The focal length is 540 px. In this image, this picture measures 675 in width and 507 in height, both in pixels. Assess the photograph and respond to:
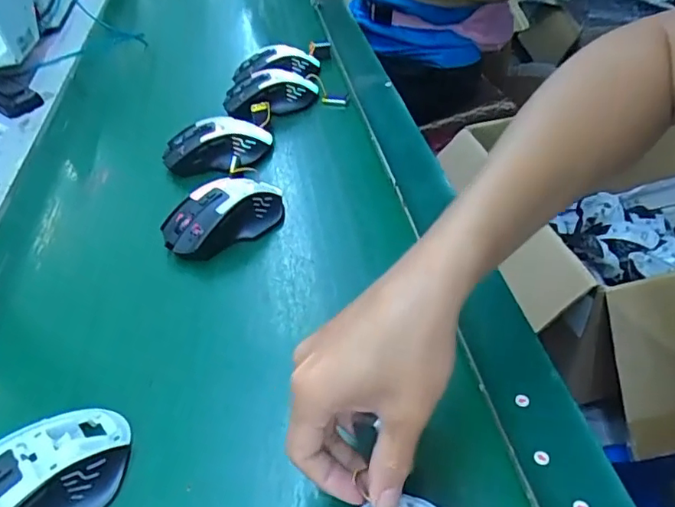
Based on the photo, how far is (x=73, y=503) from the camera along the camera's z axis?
0.316m

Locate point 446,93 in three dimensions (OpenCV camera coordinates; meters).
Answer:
(0.229, -0.336, 1.138)

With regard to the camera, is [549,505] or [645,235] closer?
[549,505]

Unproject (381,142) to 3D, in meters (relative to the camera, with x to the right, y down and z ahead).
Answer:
(0.048, -0.121, 0.592)

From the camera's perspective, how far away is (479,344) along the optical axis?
0.369m

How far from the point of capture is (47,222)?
0.567 meters

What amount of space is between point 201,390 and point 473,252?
0.226 m

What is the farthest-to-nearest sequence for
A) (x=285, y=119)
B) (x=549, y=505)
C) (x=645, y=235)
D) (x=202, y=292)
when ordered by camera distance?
(x=645, y=235)
(x=285, y=119)
(x=202, y=292)
(x=549, y=505)

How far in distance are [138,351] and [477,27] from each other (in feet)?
2.843

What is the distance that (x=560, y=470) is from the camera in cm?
31.1

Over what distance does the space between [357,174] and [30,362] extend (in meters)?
0.339

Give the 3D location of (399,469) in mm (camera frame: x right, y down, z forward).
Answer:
(31, 109, 273)

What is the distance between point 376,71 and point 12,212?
1.522 feet

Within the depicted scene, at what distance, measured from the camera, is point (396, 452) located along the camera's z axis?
0.881 ft

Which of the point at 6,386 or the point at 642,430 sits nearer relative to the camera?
the point at 6,386

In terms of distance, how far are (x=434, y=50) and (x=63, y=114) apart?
65.8cm

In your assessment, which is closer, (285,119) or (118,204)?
(118,204)

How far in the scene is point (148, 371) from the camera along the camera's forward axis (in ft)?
1.372

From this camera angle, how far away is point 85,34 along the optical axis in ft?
3.120

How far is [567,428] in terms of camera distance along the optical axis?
33.0 cm

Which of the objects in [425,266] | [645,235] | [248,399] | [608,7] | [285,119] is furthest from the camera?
[608,7]

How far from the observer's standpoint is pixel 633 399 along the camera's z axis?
54.4cm

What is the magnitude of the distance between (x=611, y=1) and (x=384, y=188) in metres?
1.784
